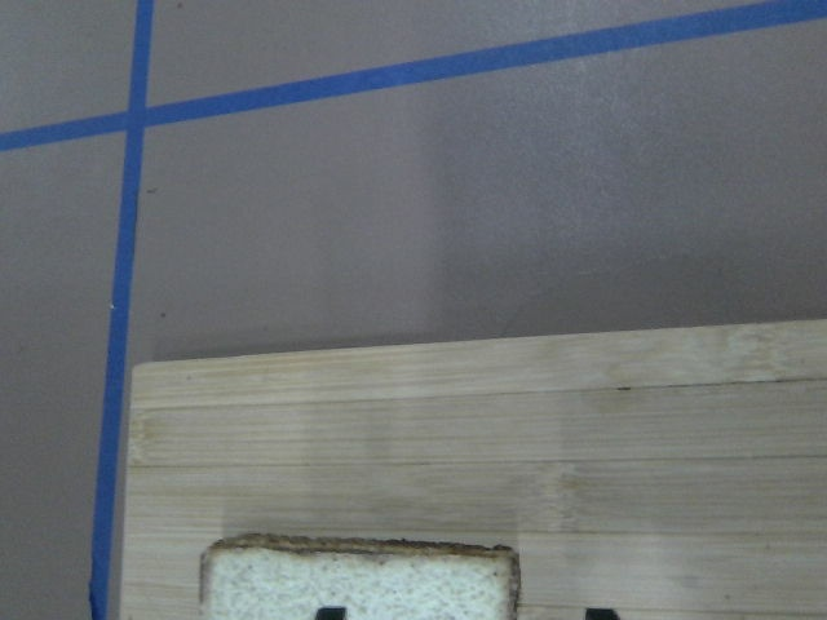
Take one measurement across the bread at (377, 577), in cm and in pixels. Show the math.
Actual size: about 11.1 cm
Edge pixels: (202, 577), (518, 577)
Size in the image = 518 - 202 = 316 px
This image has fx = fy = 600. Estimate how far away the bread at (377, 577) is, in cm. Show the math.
Distance = focal length * actual size / size in the image = 600 * 11.1 / 316 = 21.1 cm
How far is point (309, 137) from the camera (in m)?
0.266
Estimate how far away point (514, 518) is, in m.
0.204
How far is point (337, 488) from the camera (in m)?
0.223
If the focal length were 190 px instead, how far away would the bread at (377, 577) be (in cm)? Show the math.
Distance = focal length * actual size / size in the image = 190 * 11.1 / 316 = 6.7 cm
